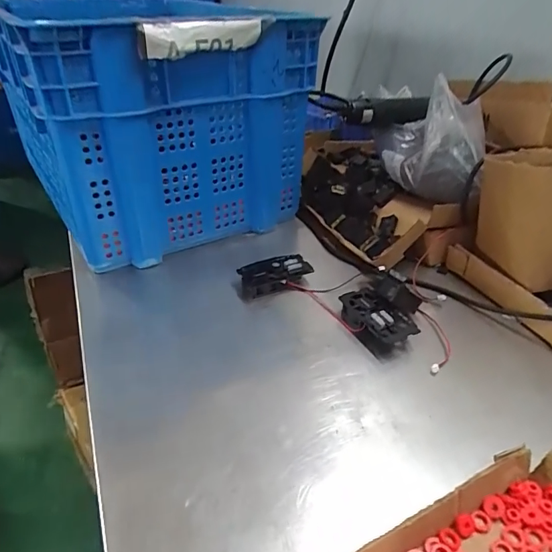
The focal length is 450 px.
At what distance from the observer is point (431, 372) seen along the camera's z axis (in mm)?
467

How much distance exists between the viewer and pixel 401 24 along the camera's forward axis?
88.8cm

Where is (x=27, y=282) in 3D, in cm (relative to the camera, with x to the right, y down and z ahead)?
(-59.7, 1.5, 106.7)

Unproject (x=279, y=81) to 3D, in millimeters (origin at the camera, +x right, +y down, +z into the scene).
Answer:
(4, -237, 542)

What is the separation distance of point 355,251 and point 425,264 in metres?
0.10

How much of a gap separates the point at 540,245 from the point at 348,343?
253 millimetres

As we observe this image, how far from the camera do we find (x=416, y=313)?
0.52m

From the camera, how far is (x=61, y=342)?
1059 millimetres

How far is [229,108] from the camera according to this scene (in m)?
0.55

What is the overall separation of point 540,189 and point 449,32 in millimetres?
487

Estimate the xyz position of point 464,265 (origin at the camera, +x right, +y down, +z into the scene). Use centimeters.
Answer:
(24.8, -1.4, 58.6)

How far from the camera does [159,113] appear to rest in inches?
20.31

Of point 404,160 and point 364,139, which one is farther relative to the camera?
point 364,139

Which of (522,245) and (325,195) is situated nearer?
(522,245)

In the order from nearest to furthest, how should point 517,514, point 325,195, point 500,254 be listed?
point 517,514 → point 500,254 → point 325,195

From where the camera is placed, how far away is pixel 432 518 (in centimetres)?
32.0

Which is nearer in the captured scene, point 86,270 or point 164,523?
point 164,523

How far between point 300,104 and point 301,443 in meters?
0.42

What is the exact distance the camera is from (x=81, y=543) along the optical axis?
1039 mm

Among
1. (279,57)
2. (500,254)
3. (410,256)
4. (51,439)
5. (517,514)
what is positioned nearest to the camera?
(517,514)

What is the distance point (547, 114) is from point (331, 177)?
30.8cm

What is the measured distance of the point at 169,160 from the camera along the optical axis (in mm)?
598

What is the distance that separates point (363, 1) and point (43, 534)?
4.389 ft
